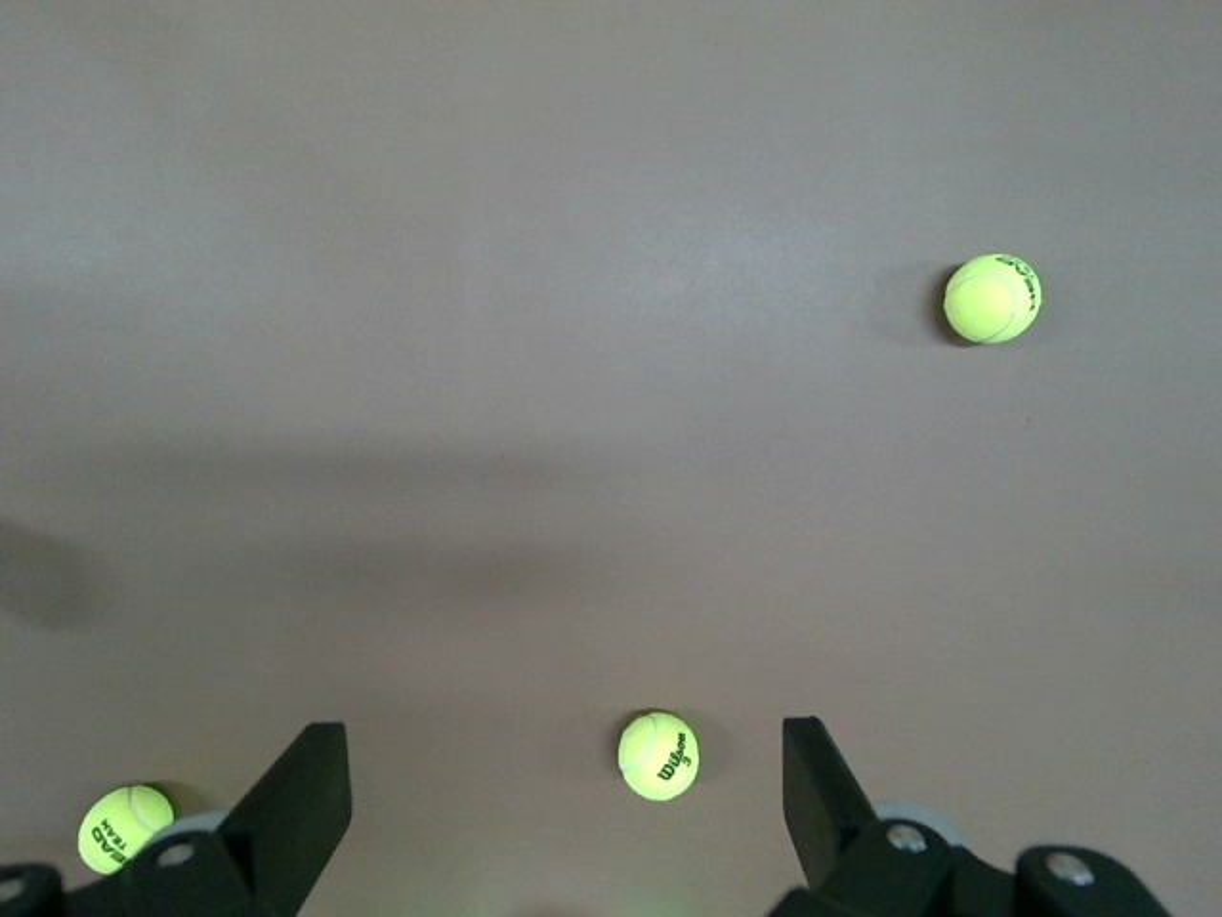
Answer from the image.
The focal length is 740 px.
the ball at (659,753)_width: 6.5 cm
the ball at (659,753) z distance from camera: 60.0 cm
